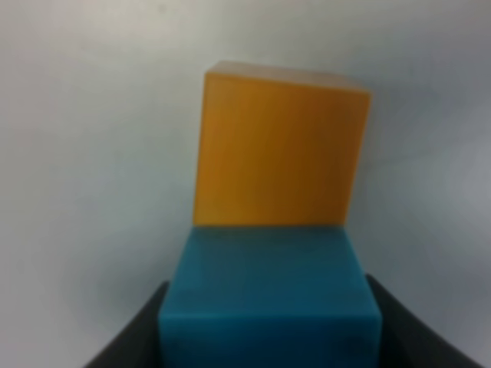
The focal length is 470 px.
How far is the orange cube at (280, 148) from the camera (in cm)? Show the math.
Physical span ≈ 4.0 cm
Endpoints: (200, 142), (358, 155)
Span in the image = √((358 - 200)² + (155 - 142)²) = 159 px
Distance = focal length · physical span / span in the image = 470 · 4.0 / 159 = 11.8 cm
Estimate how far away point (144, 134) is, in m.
0.151
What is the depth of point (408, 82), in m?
0.151
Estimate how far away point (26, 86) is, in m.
0.143
